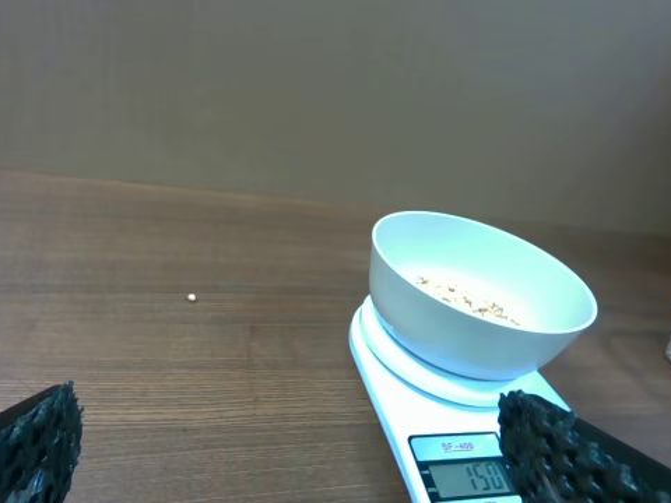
As far as I can tell, the scale display located at [469, 479] is 11.0 inches from the camera.
Relative to the camera, the spot at [336, 196] sits at a depth of 26.0 inches.
Relative to the camera, the spot at [530, 426] sits at a depth of 3.6 inches.
Comparing the spot at [517, 263] and the spot at [84, 301], the more distant object is the spot at [517, 263].
